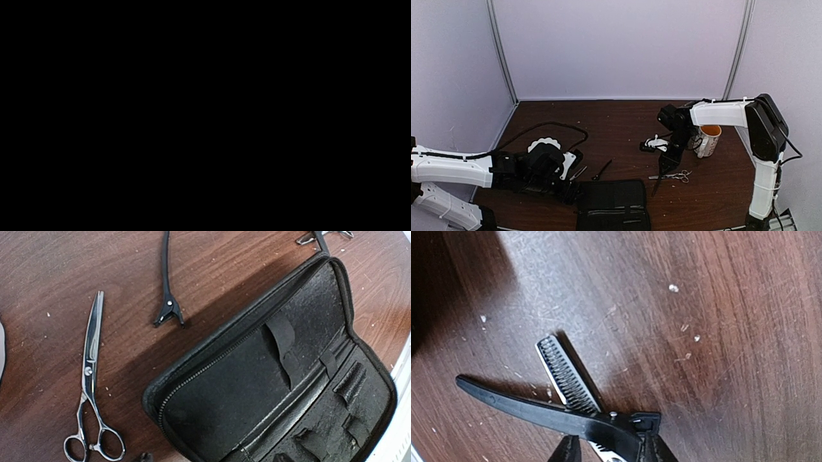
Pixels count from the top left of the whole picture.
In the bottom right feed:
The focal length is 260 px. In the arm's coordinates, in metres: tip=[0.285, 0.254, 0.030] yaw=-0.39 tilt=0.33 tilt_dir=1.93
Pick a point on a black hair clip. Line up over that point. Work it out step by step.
Black hair clip: at (535, 405)
Where the gripper would land: (615, 436)
Offset right in the picture ~ -0.039 m
Offset up in the picture ~ 0.006 m
Picture right, in the arm's axes = (cos(yaw), sin(yaw)) = (cos(-0.39), sin(-0.39)) = (0.925, -0.380)
Picture up, in the arm's axes = (-sin(yaw), cos(yaw)) = (0.380, 0.925)
Move = offset right * picture right + offset up * picture up = -0.039 * (0.925, -0.380) + 0.006 * (0.380, 0.925) = (-0.034, 0.020) m
Target = tip + move = (0.285, 0.254) + (-0.034, 0.020) = (0.251, 0.274) m
Distance to move = sqrt((-0.034)**2 + 0.020**2) = 0.039 m
Lined up before the move (within 0.02 m)? 0.039 >= 0.02, so no
